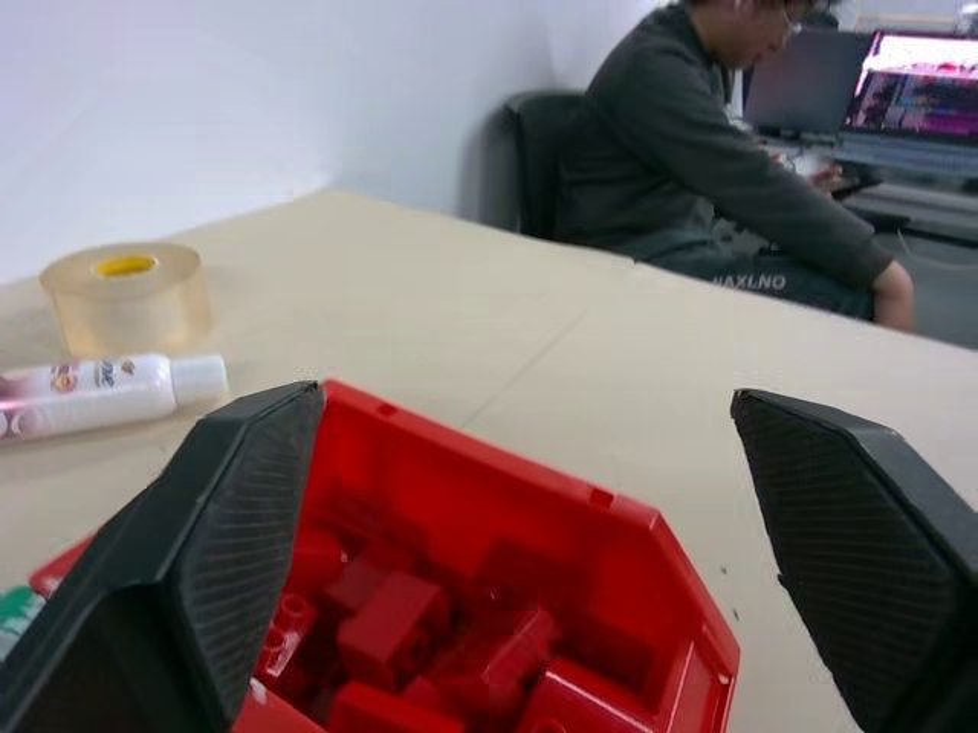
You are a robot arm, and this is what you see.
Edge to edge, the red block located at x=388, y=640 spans 2.9 cm.
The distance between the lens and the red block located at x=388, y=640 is 20.2 cm.
